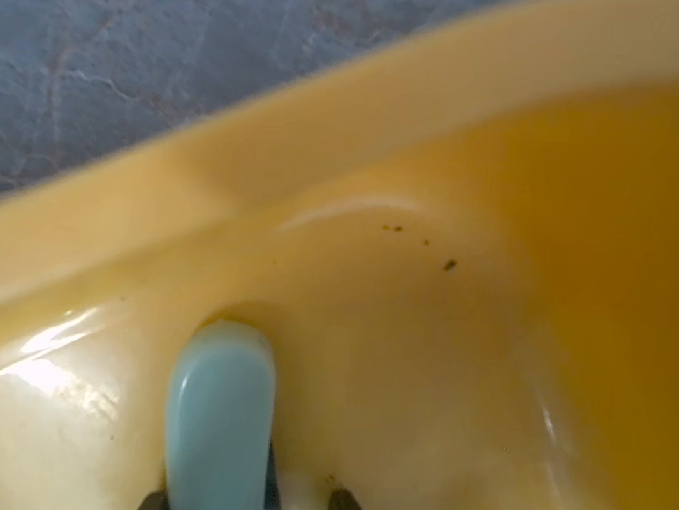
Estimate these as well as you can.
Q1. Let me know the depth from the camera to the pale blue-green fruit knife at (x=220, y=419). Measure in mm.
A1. 83

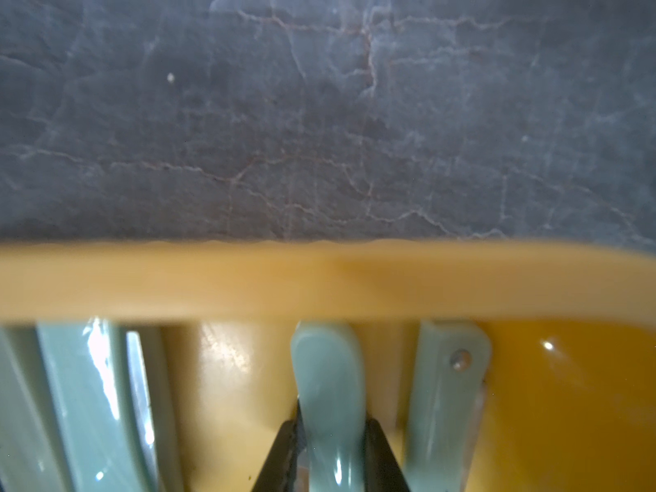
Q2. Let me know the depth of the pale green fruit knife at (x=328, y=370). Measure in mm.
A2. 83

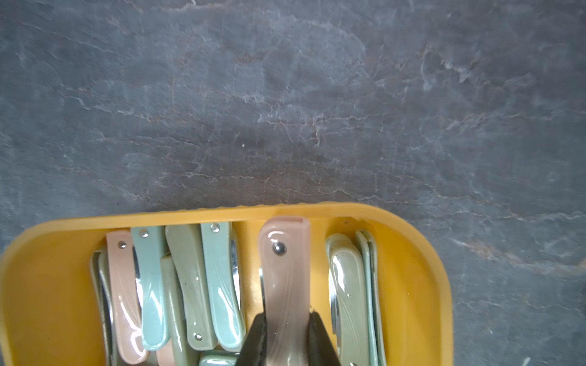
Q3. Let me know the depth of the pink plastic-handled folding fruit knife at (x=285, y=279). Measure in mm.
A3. 83

